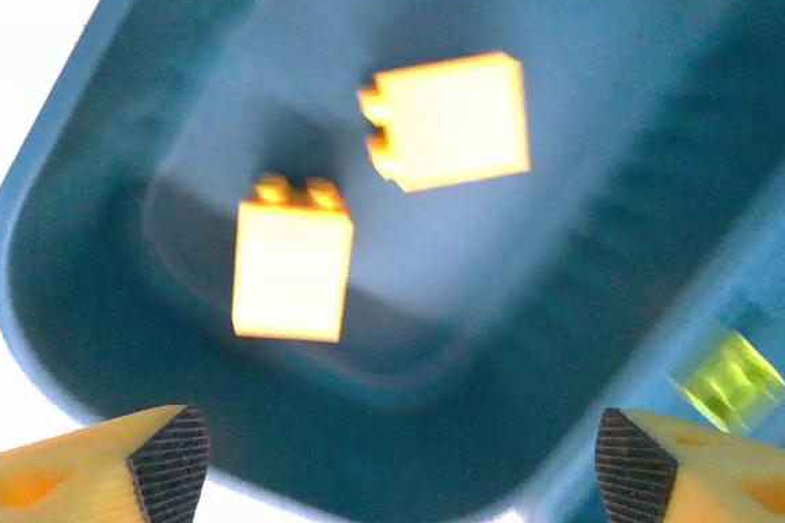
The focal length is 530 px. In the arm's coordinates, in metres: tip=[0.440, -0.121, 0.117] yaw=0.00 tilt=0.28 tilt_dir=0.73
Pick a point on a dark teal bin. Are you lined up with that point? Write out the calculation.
Dark teal bin: at (670, 37)
Where the gripper would land: (352, 287)
Offset right in the picture ≈ 0.120 m
Offset up in the picture ≈ 0.076 m
Picture right, in the arm's axes = (cos(yaw), sin(yaw)) = (cos(0.00), sin(0.00)) = (1.000, 0.000)
Picture up, in the arm's axes = (-sin(yaw), cos(yaw)) = (0.000, 1.000)
Move = offset right * picture right + offset up * picture up = 0.120 * (1.000, 0.000) + 0.076 * (0.000, 1.000) = (0.120, 0.076) m
New position = tip + move = (0.440, -0.121) + (0.120, 0.076) = (0.560, -0.045) m
Length of the move = sqrt(0.120^2 + 0.076^2) = 0.142 m
Lined up (within 0.02 m)? 0.142 >= 0.02, so no
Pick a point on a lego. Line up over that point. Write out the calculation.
Lego: at (450, 118)
Where the gripper would land: (352, 287)
Offset right in the picture ≈ 0.030 m
Offset up in the picture ≈ 0.050 m
Picture right, in the arm's axes = (cos(yaw), sin(yaw)) = (cos(0.00), sin(0.00)) = (1.000, 0.000)
Picture up, in the arm's axes = (-sin(yaw), cos(yaw)) = (0.000, 1.000)
Move = offset right * picture right + offset up * picture up = 0.030 * (1.000, 0.000) + 0.050 * (0.000, 1.000) = (0.030, 0.050) m
New position = tip + move = (0.440, -0.121) + (0.030, 0.050) = (0.470, -0.071) m
Length of the move = sqrt(0.030^2 + 0.050^2) = 0.058 m
Already lined up (within 0.02 m)? 0.058 >= 0.02, so no
